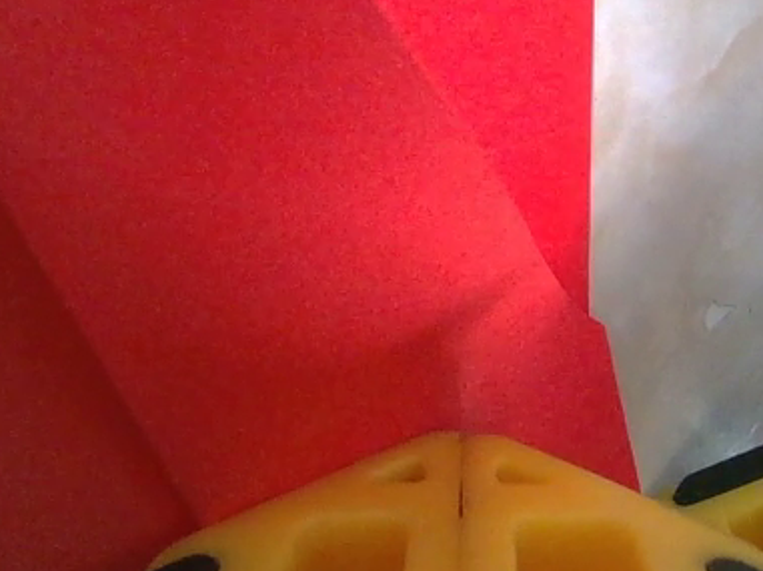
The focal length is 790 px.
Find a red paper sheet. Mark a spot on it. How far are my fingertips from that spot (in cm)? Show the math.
Where the fingertips would meet: at (460, 474), depth ≈ 9.4 cm
Red paper sheet: at (291, 255), depth ≈ 7.2 cm
Ahead = object depth - fingertip depth = 7.2 - 9.4 = -2.2 cm
Right of the fingertips ≈ -1.5 cm
Down from the fingertips ≈ -2.8 cm
Straight-line distance = sqrt(ahead^2 + right^2 + down^2) = sqrt((-2.2)^2 + (-1.5)^2 + (-2.8)^2) = 3.9 cm
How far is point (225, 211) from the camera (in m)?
0.07
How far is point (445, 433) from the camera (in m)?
0.09
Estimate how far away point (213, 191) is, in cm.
6.5
